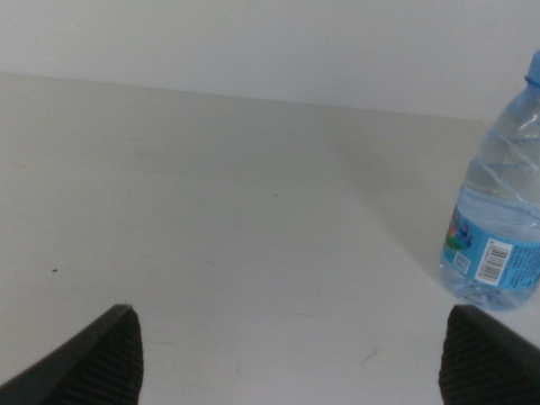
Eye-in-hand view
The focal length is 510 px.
Looking at this frame, should the TCP go left to align with the bottle at (518, 179)? no
Need depth of the bottle at (518, 179) from the camera. Answer in cm. Round it. Number only. 30
